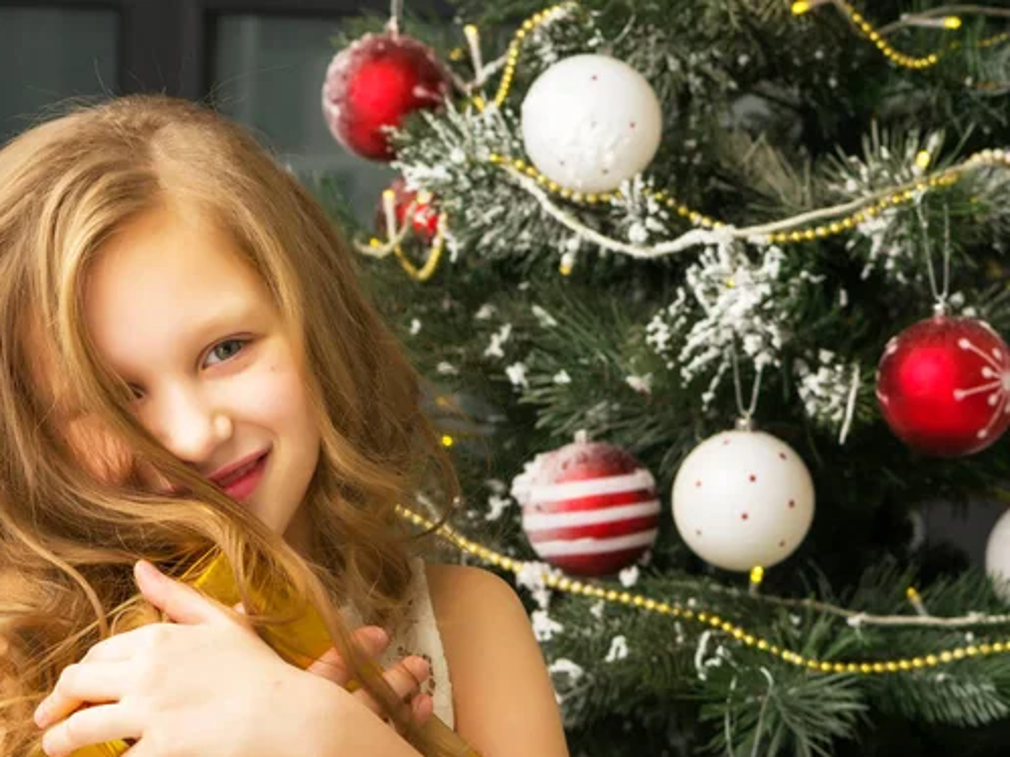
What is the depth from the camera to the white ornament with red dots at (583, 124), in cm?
206.1
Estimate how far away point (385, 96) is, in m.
2.19
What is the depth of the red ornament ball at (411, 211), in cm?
222.1
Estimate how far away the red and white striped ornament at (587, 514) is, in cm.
212.0
